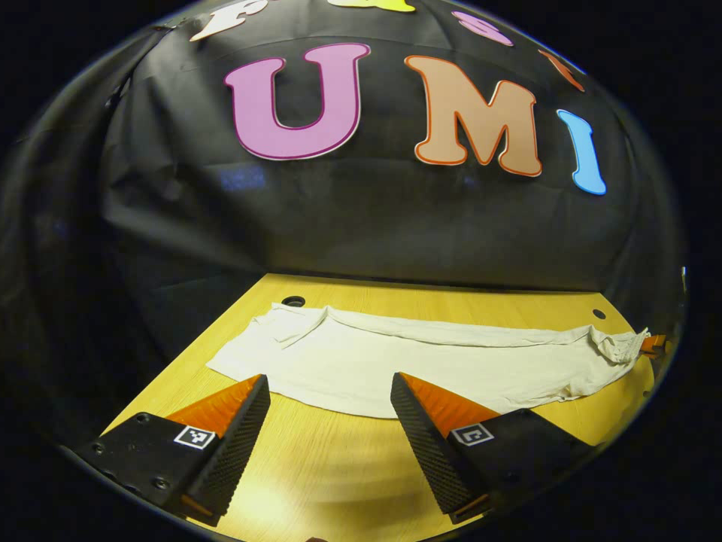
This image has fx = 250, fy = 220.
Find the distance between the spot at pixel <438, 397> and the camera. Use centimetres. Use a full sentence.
The camera sees the spot at pixel <438, 397> at a depth of 11.4 centimetres.
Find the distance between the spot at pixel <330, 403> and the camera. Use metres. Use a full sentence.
Seen from the camera, the spot at pixel <330, 403> lies at a depth of 0.272 metres.
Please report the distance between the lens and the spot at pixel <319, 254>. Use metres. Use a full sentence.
Looking through the camera, the spot at pixel <319, 254> is about 0.549 metres away.
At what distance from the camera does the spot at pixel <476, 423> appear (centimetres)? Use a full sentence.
From the lens, the spot at pixel <476, 423> is about 7.6 centimetres away.
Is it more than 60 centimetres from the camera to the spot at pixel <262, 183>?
no
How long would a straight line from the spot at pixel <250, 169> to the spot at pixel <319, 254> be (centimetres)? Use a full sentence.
distance from the spot at pixel <250, 169> to the spot at pixel <319, 254> is roughly 27.2 centimetres
